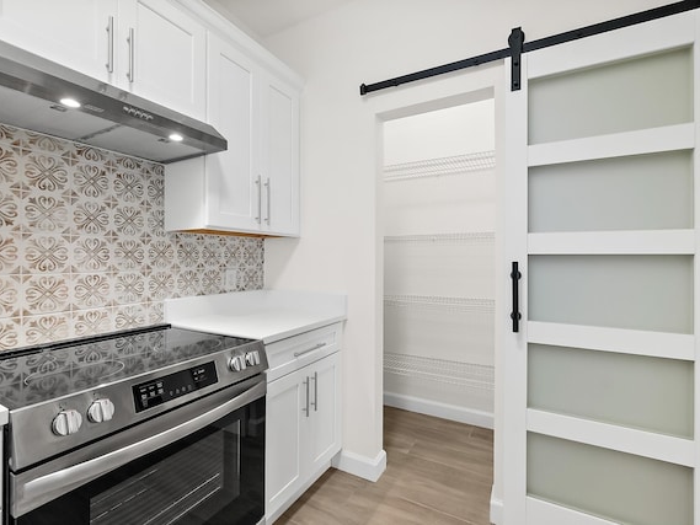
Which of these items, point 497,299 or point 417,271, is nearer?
point 497,299

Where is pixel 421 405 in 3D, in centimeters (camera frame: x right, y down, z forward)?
(59, 119, 300)

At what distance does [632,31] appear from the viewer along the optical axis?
1.49 metres

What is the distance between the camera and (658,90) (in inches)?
58.9

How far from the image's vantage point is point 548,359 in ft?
5.58

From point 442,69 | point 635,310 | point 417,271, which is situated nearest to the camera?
point 635,310

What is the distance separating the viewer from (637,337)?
150 cm

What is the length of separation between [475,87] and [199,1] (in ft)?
4.43

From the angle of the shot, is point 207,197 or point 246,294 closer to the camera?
point 207,197

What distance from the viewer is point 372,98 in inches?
83.3

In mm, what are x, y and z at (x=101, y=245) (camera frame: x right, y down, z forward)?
(-1112, -76, 1610)

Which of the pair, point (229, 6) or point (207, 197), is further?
point (229, 6)

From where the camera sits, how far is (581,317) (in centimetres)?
163

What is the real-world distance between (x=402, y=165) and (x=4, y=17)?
7.68ft

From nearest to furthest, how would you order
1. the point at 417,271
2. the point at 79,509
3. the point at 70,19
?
the point at 79,509, the point at 70,19, the point at 417,271

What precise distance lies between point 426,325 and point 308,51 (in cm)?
220

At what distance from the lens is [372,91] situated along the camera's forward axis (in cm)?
210

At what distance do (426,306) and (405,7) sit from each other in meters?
2.06

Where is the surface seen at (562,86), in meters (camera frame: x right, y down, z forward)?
(0.98, -0.81, 1.66)

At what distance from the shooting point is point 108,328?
164 cm

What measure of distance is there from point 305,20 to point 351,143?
94cm

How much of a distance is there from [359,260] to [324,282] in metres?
0.29

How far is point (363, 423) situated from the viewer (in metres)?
2.16
